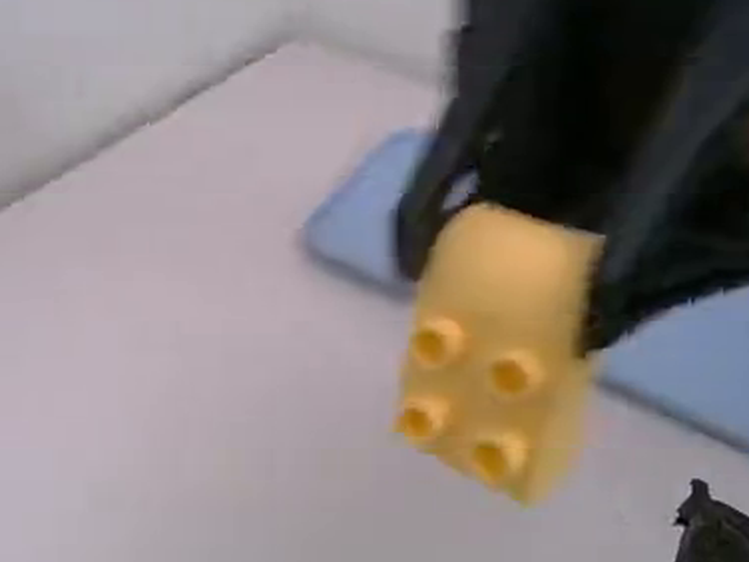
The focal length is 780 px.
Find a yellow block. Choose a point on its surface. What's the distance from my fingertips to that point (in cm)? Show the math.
Where the fingertips would meet: pixel (297, 547), depth ≈ 9.5 cm
Yellow block: pixel (497, 381), depth ≈ 13.1 cm
Ahead = object depth − fingertip depth = 13.1 − 9.5 = 3.6 cm
Right of the fingertips ≈ 3.4 cm
Down from the fingertips ≈ -1.5 cm
Distance = √(ahead² + right² + down²) = √(3.6² + 3.4² + (-1.5)²) = 5.2 cm
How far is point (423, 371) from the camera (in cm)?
14.1
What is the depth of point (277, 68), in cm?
84.5
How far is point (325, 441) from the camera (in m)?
0.44
